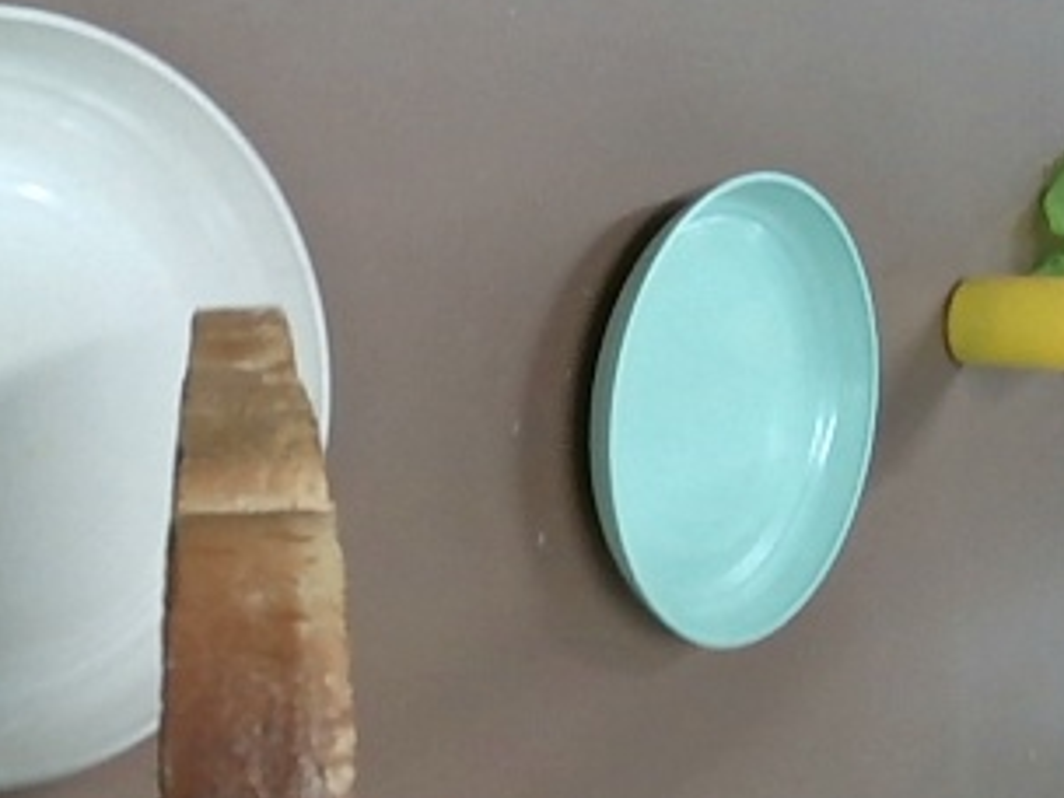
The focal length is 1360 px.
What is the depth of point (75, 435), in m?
0.383
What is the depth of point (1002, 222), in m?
0.783
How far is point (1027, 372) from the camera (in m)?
0.833
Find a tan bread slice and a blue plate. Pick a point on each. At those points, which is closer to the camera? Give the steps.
Tan bread slice: at (260, 722), depth ≈ 12.4 cm
Blue plate: at (733, 400), depth ≈ 61.0 cm
Compare the depths: 12.4 < 61.0
Closer to the camera: tan bread slice
